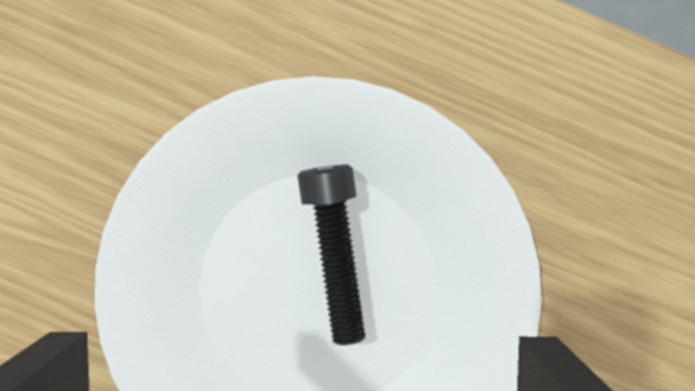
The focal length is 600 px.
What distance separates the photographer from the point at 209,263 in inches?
11.05

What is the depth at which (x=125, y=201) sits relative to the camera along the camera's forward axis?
260 millimetres

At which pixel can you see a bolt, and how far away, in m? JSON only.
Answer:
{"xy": [335, 246], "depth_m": 0.258}

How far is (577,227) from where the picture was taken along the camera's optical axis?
0.927 feet

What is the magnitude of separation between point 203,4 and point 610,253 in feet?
0.729

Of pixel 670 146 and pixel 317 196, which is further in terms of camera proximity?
pixel 670 146

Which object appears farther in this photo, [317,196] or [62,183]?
[62,183]

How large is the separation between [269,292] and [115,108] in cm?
11.2

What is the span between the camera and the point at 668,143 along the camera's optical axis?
0.278m

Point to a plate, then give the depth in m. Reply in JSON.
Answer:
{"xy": [251, 263], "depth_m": 0.281}

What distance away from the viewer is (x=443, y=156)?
26.2cm

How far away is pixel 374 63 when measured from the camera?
274 mm

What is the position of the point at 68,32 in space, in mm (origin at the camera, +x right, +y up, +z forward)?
(-128, 75, 272)

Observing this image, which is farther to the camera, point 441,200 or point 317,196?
point 441,200

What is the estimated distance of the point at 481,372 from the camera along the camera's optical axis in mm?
275

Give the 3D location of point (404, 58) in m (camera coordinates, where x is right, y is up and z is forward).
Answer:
(0.026, 0.063, 0.273)

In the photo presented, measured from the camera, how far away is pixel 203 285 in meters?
0.282

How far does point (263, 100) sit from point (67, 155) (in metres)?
0.101

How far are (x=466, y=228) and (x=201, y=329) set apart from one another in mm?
134
